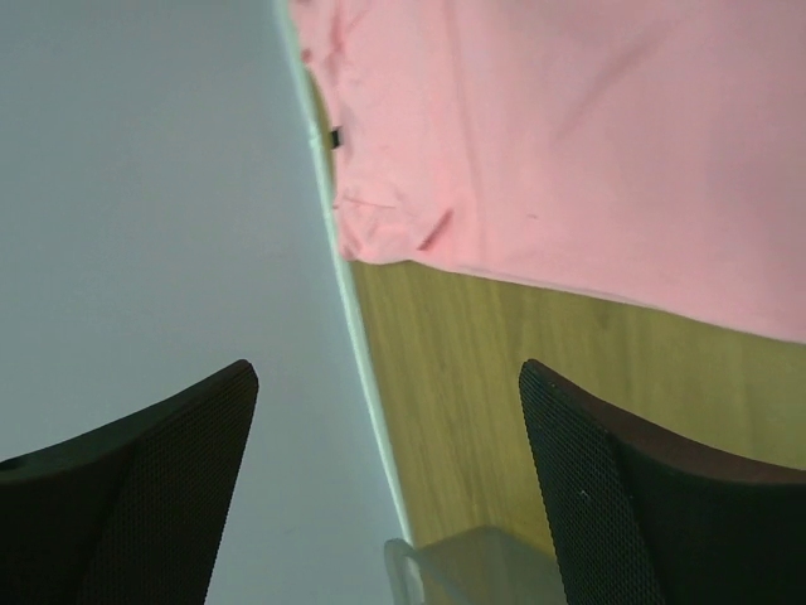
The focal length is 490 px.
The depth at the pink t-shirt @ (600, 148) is 230 millimeters.
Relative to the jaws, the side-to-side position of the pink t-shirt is 97 millimeters right.
